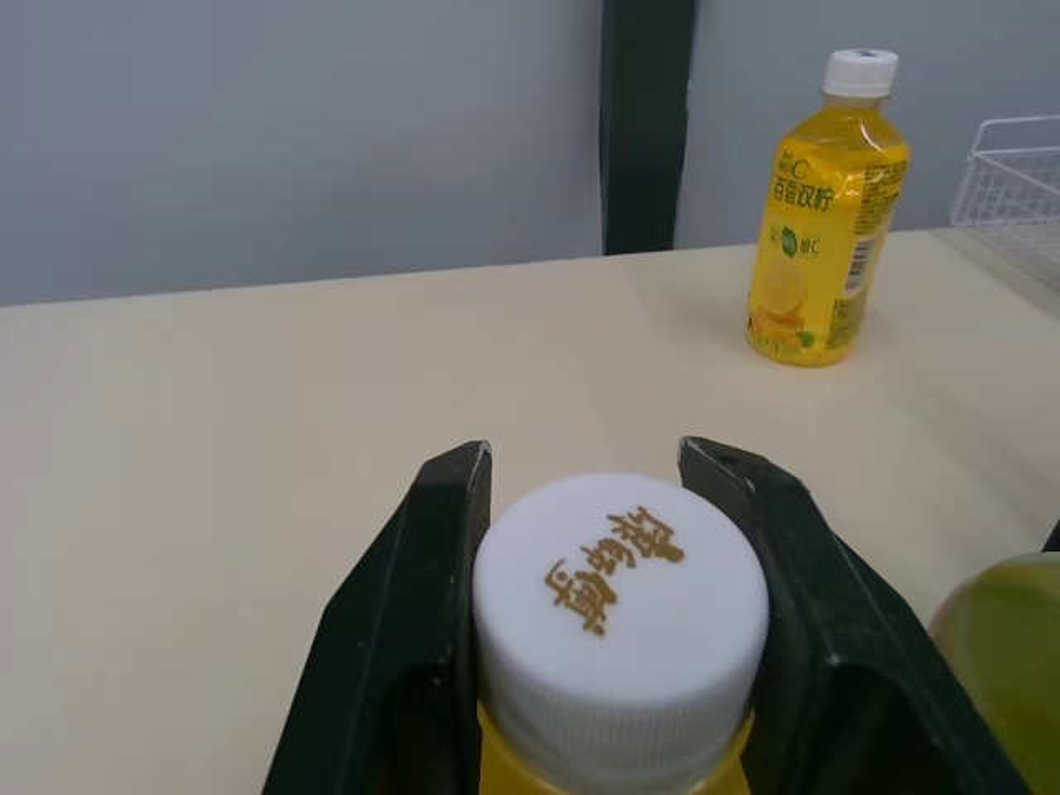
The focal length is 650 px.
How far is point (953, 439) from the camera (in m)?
0.316
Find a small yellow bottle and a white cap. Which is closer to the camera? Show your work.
Small yellow bottle: at (823, 207), depth: about 31.9 cm
White cap: at (621, 603), depth: about 6.5 cm
Compare the depths: 6.5 < 31.9
Closer: white cap
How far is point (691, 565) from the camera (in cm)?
6.8
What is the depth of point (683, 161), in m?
0.631
